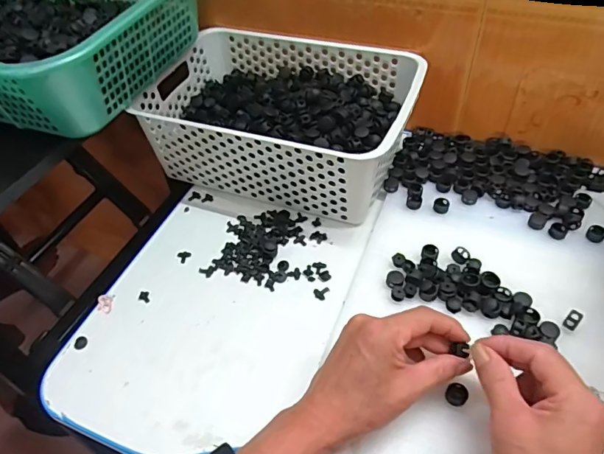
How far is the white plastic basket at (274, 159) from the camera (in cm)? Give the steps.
Opposite edges: (134, 100), (390, 165)
Real size ≈ 32.4 cm
Apparent size = √((390 − 134)² + (165 − 100)²) = 264 px
Focal length ≈ 470 px
Distance from the camera = focal length × real size / apparent size = 470 × 32.4 / 264 = 57.7 cm
